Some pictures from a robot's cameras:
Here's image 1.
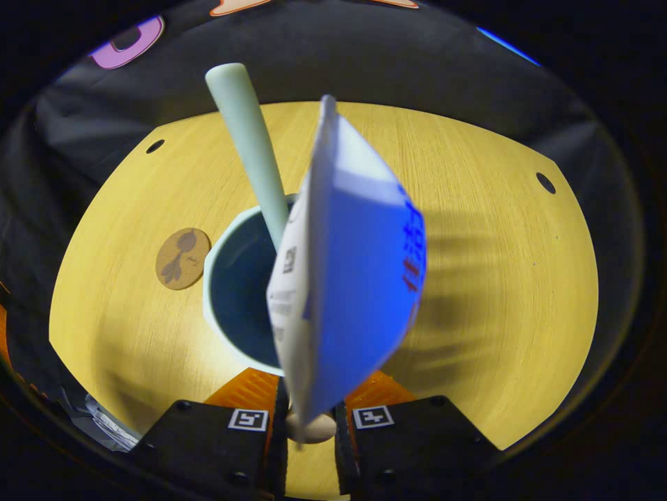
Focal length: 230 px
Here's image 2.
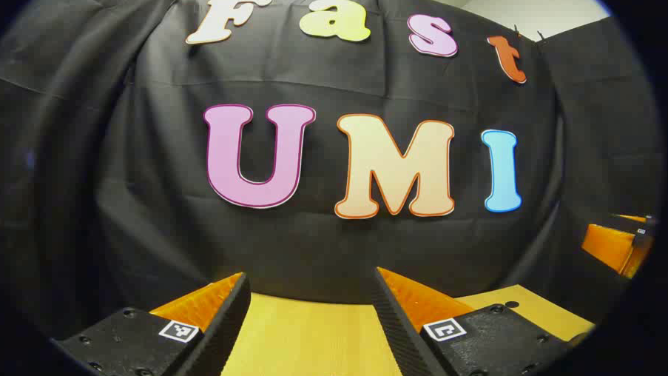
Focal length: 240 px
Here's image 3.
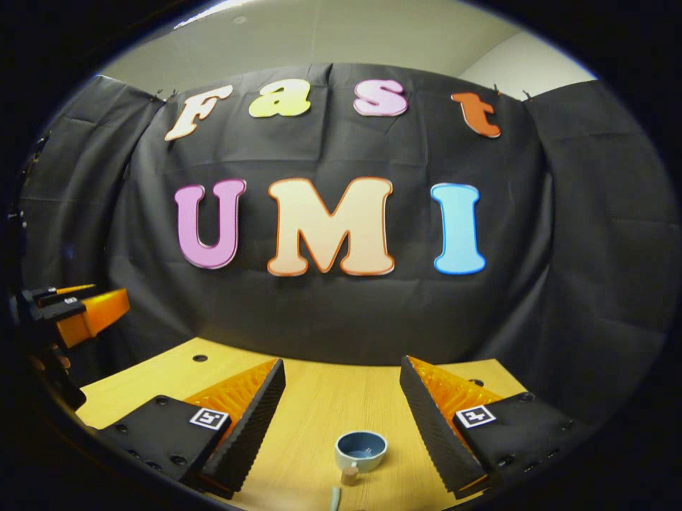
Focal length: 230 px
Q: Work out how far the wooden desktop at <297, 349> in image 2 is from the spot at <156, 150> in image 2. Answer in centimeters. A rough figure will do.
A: Just about 71 cm.
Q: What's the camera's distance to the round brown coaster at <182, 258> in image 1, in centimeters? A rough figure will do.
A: Roughly 20 cm.
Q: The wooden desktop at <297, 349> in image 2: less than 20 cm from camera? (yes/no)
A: no
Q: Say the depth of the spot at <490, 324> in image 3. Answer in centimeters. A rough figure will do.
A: It's roughly 60 cm from the lens.
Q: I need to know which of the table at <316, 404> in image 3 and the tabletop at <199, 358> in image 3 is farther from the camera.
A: The more distant is the tabletop.
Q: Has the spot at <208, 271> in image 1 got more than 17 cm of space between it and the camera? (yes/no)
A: no
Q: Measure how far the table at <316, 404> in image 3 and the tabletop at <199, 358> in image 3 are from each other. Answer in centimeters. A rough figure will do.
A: Around 44 cm.
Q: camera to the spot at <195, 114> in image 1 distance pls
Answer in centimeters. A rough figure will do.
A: 41 cm.
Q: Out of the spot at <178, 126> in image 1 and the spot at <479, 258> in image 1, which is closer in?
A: The spot at <479, 258> in image 1 is nearer the lens.
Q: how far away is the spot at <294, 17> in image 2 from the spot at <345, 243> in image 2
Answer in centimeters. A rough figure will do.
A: 87 cm
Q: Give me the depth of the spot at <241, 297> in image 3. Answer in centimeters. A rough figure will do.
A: 66 cm from the camera.
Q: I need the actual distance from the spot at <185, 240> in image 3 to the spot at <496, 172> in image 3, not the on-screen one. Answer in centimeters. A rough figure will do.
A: ~102 cm
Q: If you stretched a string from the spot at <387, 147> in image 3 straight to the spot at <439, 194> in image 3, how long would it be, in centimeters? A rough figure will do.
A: About 21 cm, straight-line.
